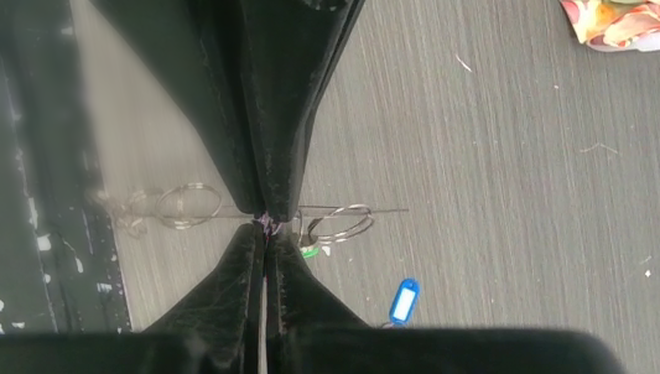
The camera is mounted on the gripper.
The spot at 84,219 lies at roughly 43.7 centimetres from the camera.
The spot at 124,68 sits 44.1 centimetres from the camera.
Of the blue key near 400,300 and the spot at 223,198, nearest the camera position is the spot at 223,198.
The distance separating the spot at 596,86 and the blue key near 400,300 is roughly 34.0 centimetres.
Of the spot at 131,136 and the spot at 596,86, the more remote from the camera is the spot at 596,86.
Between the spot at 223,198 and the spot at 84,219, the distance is 12.1 centimetres.
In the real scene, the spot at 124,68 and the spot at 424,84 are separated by 29.4 centimetres, point to point.
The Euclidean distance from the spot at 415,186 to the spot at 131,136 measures 28.4 centimetres.
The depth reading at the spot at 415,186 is 55.9 centimetres.
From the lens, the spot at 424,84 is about 55.6 centimetres away.
